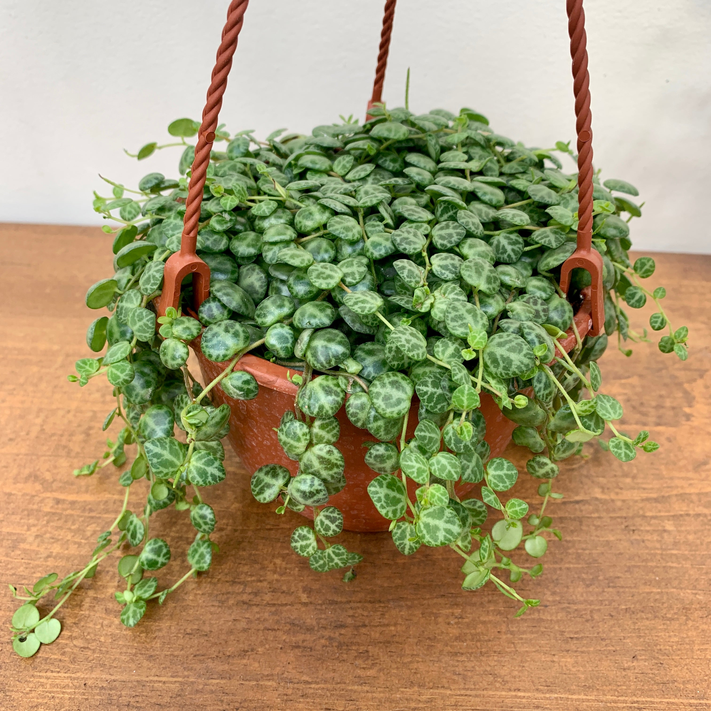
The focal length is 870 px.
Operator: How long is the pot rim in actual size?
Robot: I'd say 14.0 centimeters.
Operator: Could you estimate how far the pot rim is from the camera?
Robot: Approximately 30.5 centimeters.
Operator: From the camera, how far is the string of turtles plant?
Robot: That's 32.4 centimeters.
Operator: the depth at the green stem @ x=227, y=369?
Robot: Roughly 30.7 centimeters from the viewpoint.
